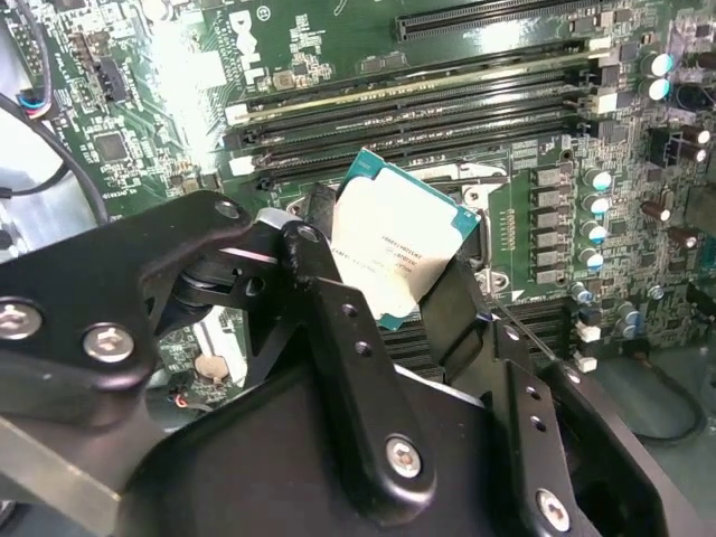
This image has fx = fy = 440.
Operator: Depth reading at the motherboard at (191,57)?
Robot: 7.1 in
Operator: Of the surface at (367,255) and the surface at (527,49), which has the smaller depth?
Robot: the surface at (367,255)
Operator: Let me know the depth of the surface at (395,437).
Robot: 2.5 in
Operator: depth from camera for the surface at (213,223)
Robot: 3.8 in
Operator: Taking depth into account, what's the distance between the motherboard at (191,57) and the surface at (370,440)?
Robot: 7.0 in
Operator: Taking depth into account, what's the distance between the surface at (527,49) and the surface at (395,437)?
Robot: 6.9 in
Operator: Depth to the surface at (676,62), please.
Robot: 7.2 in
